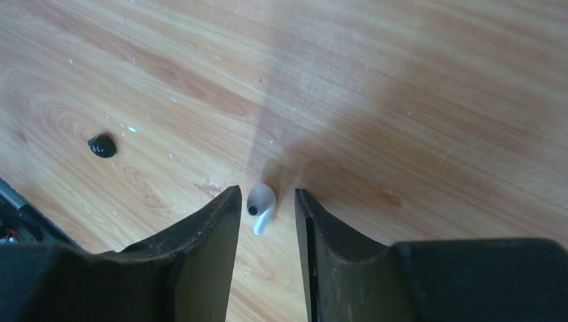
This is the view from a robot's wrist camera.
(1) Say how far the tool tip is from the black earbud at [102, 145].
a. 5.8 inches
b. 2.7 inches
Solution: a
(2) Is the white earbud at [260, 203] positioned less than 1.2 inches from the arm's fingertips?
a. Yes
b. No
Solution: a
